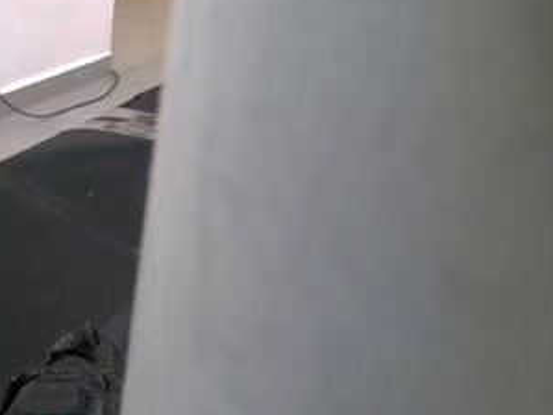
Can you tell how far the point at (415, 176) is from the camera?
(a) 122 mm (b) 45 mm (c) 74 mm
b
Quick one: the point at (71, 369) or the point at (337, 4), which is farther out from the camera?
(a) the point at (337, 4) (b) the point at (71, 369)
b
From this vantage point, how far off is the point at (459, 326)?
(a) 157 mm (b) 86 mm (c) 47 mm
c
How far is the point at (404, 223) from where the picture was taken?
(a) 71 mm (b) 171 mm (c) 45 mm (d) 110 mm
c
Check whether the distance from the camera to the point at (202, 221) is below 20 mm.
(a) Yes (b) No
b
